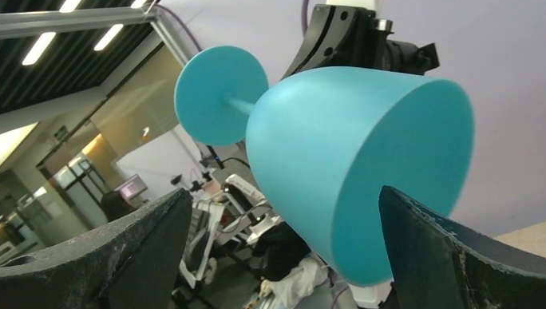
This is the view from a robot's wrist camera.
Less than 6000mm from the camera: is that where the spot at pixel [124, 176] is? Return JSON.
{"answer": true}
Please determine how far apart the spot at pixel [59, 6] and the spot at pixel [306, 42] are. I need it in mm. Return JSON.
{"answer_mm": 3035}
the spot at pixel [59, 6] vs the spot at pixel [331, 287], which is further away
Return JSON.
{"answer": "spot at pixel [59, 6]"}
